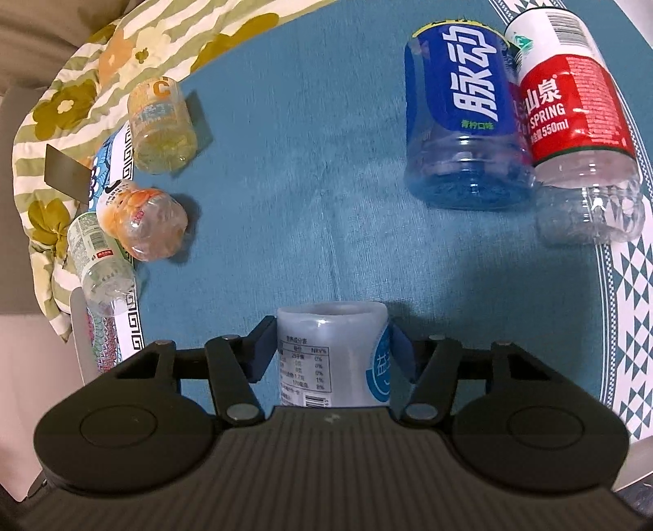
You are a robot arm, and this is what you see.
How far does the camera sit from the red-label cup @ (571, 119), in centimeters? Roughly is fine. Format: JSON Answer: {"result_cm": 9}
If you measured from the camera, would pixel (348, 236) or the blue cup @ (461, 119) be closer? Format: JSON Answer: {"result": "blue cup @ (461, 119)"}
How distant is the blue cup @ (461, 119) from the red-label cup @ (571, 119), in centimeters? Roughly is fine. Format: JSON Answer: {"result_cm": 5}
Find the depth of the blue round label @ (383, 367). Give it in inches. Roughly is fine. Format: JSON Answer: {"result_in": 5}
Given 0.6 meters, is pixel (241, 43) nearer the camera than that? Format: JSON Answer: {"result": true}
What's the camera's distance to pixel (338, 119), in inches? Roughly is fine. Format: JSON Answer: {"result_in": 8}
